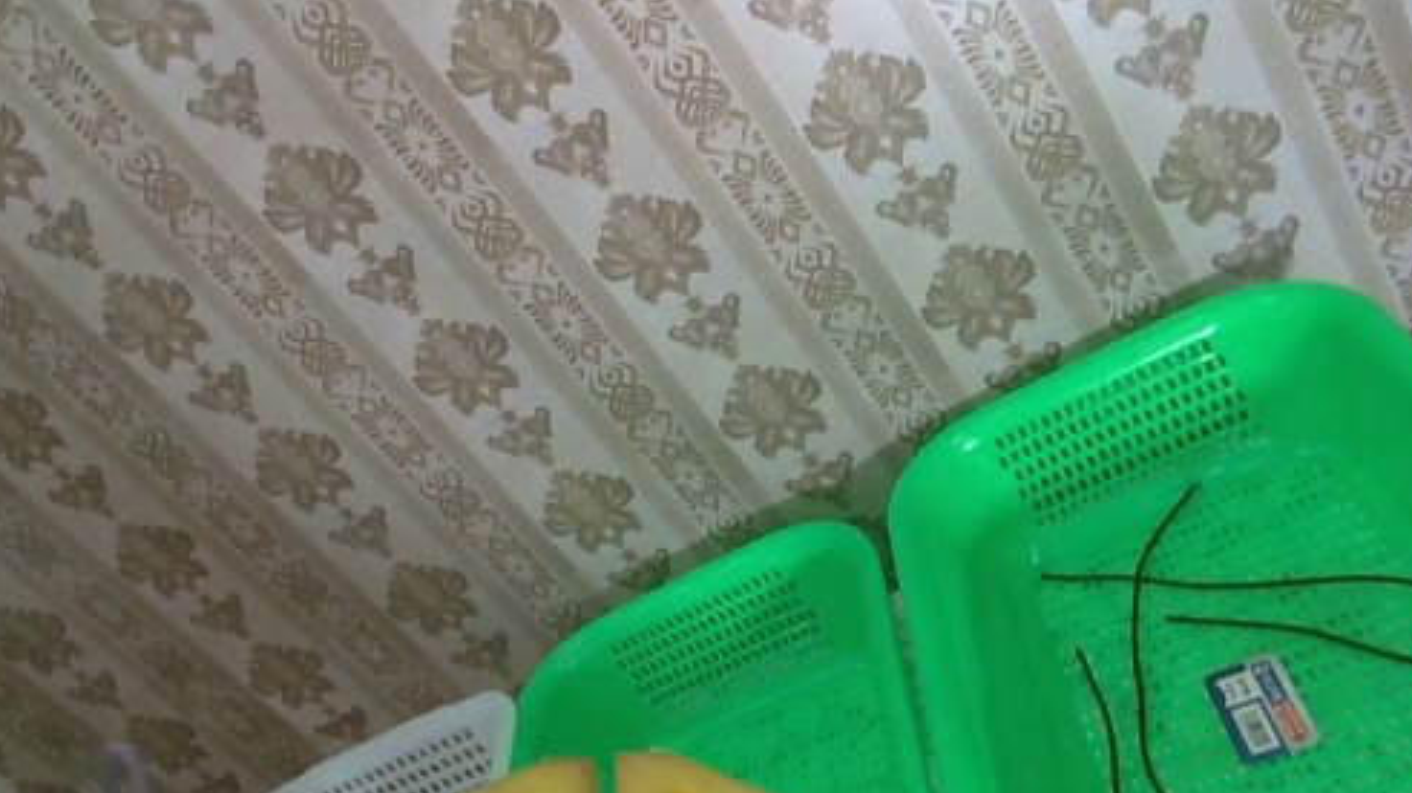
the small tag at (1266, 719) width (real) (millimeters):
37
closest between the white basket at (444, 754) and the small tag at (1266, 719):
small tag
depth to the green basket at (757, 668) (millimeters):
742
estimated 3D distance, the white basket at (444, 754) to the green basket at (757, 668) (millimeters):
225
